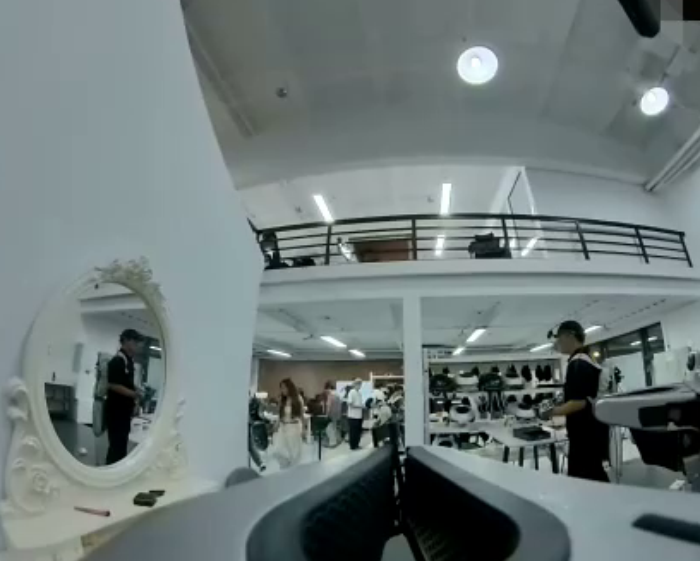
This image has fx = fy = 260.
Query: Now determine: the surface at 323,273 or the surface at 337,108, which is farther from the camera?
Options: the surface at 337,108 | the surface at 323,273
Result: the surface at 337,108
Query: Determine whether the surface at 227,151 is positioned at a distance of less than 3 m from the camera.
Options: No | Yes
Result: No
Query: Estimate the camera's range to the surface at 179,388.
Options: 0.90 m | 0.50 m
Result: 0.90 m
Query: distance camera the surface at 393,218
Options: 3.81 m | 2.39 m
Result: 3.81 m
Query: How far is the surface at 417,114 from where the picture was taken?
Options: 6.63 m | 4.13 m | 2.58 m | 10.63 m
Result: 4.13 m
